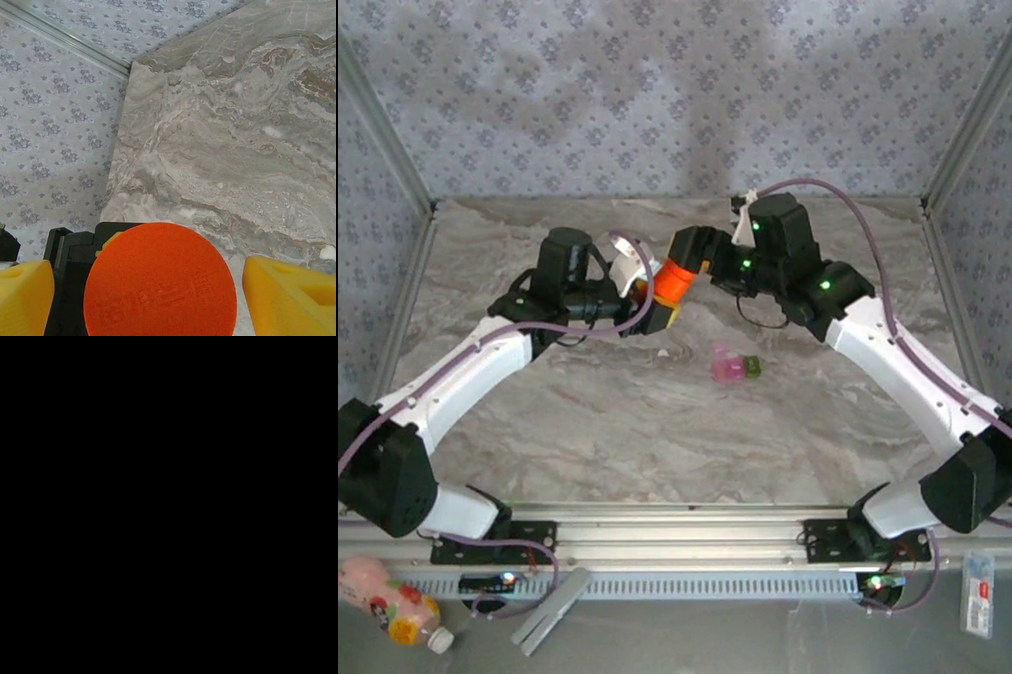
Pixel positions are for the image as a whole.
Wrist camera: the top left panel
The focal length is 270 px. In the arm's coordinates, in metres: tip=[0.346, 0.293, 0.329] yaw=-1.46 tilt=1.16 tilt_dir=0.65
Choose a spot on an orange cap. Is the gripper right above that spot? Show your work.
Orange cap: pixel (159, 280)
Where the gripper would land: (155, 272)
Offset right in the picture ≈ 0.000 m
Offset up in the picture ≈ -0.003 m
Picture right, in the arm's axes = (cos(yaw), sin(yaw)) = (cos(-1.46), sin(-1.46)) = (0.111, -0.994)
Picture up, in the arm's axes = (-sin(yaw), cos(yaw)) = (0.994, 0.111)
Move = offset right × picture right + offset up × picture up = 0.000 × (0.111, -0.994) + (-0.003) × (0.994, 0.111) = (-0.003, 0.000) m
Goal = tip + move = (0.346, 0.293) + (-0.003, 0.000) = (0.343, 0.293) m
Length of the move = √((-0.003)² + 0.000²) = 0.003 m
Lined up (within 0.02 m)? 0.003 < 0.02, so yes
